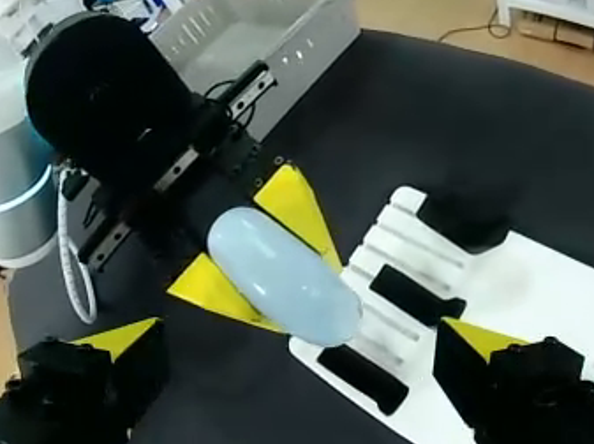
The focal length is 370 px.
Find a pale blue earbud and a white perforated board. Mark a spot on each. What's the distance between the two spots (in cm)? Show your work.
Pale blue earbud: pixel (270, 266), depth ≈ 10.2 cm
White perforated board: pixel (529, 293), depth ≈ 21.1 cm
Gap across the image ≈ 16.2 cm
Depth gap = 21.1 − 10.2 = 10.9 cm
Distance = √(gap across the image² + depth gap²) = √(16.2² + 10.9²) = 19.5 cm
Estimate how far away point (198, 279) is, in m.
0.120
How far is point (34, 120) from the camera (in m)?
0.126
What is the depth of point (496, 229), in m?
0.211
